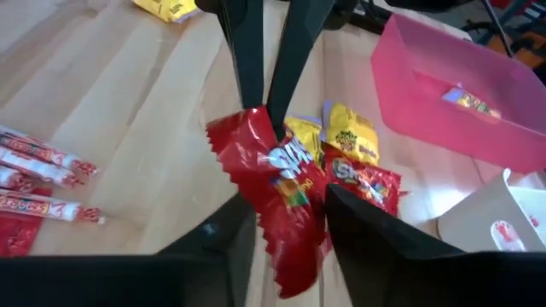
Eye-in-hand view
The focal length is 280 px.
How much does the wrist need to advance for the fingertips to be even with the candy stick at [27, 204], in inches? About 2.0 in, forward only.
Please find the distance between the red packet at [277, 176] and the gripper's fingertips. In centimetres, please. approx 2.6 cm
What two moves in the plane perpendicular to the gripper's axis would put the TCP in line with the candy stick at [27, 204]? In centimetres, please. Move 16.0 cm left and 3.3 cm down.
